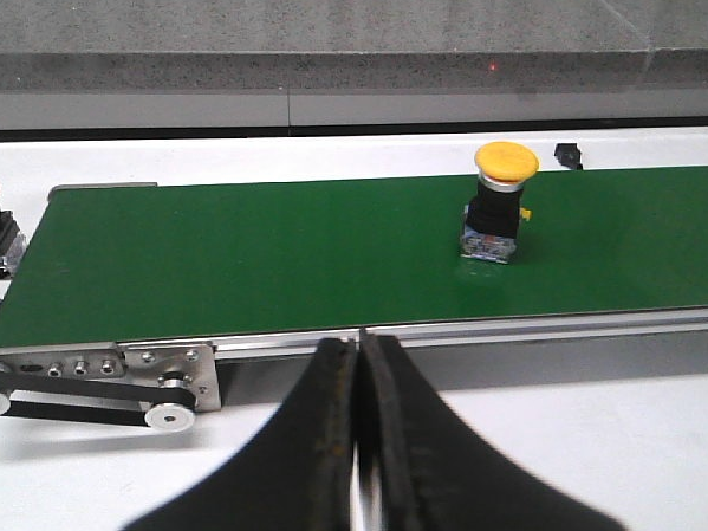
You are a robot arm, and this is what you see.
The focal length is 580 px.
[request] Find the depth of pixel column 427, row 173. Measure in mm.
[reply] 583 mm.
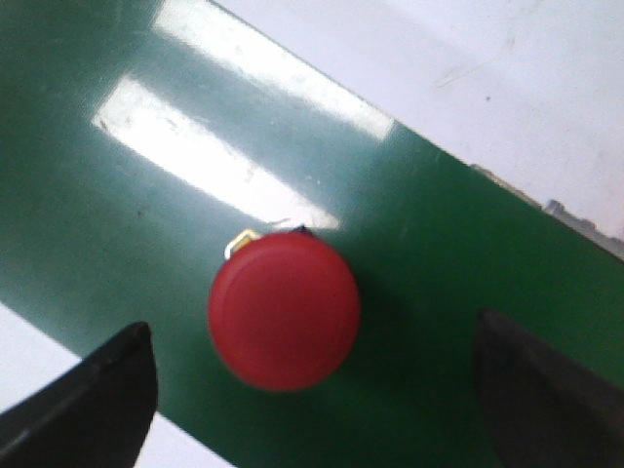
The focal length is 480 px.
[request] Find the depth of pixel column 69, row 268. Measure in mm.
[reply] 194 mm.
